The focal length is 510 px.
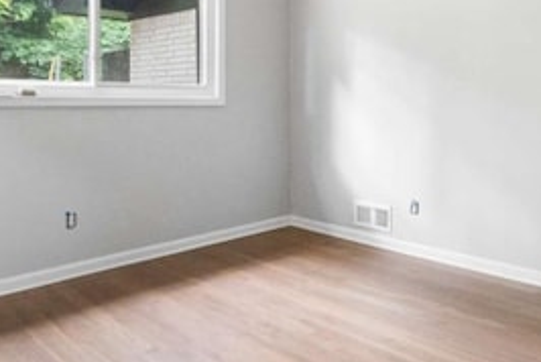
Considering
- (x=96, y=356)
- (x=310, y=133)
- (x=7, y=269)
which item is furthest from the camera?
(x=310, y=133)

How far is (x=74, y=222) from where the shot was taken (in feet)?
11.9

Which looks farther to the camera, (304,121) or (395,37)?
(304,121)

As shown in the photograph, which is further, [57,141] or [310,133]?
[310,133]

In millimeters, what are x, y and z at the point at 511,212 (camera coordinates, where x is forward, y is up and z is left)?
(3445, -195, -1662)

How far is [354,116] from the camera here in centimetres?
437

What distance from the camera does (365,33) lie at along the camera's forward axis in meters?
4.17

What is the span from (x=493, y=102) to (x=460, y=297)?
134 centimetres

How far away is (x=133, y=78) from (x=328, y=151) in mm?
1815

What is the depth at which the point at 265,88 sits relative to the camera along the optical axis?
470cm

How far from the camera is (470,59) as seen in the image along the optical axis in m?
3.53

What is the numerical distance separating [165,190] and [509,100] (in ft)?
8.64

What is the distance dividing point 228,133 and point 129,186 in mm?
1009

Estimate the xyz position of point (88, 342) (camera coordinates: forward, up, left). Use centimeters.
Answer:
(278, -77, 89)

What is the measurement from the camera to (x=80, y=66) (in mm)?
3601

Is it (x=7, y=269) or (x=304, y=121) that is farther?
(x=304, y=121)

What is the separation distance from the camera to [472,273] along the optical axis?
3653mm

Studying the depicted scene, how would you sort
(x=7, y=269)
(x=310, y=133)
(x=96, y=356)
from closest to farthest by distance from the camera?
1. (x=96, y=356)
2. (x=7, y=269)
3. (x=310, y=133)

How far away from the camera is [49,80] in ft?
11.4

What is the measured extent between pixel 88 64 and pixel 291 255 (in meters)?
2.08

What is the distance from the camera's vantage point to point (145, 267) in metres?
3.90

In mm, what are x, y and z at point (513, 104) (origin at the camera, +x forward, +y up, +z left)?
(3345, 536, -1680)

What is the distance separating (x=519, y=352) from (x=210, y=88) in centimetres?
298
